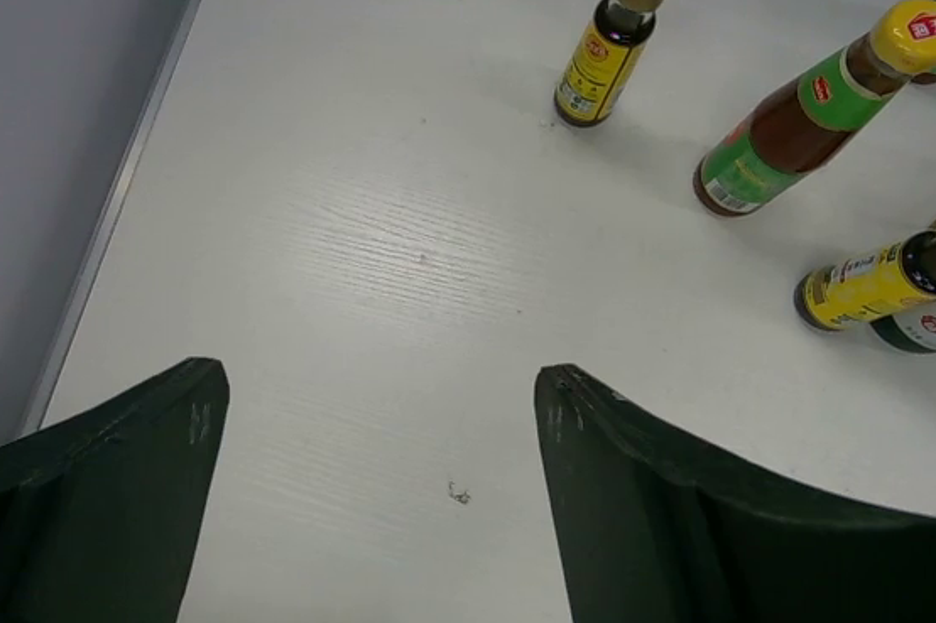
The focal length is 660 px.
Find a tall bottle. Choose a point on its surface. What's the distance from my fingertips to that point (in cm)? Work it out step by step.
Where the fingertips would meet: pixel (378, 374), depth ~ 14.9 cm
Tall bottle: pixel (798, 129), depth ~ 35.8 cm
Forward = object depth - fingertip depth = 35.8 - 14.9 = 20.9 cm
Right of the fingertips ~ 22.2 cm
Down from the fingertips ~ -11.1 cm
Distance = sqrt(forward**2 + right**2 + down**2) = sqrt(20.9**2 + 22.2**2 + (-11.1)**2) = 32.4 cm
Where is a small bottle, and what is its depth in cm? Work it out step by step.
Position in the image: (617, 34)
Edges: (592, 20), (643, 46)
Apparent size = sqrt((643 - 592)**2 + (46 - 20)**2) = 57 px
True size ~ 3.4 cm
Distance = focal length * true size / apparent size = 660 * 3.4 / 57 = 39.4 cm
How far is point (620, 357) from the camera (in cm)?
44.6
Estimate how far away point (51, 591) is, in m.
0.075
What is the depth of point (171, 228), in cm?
47.1
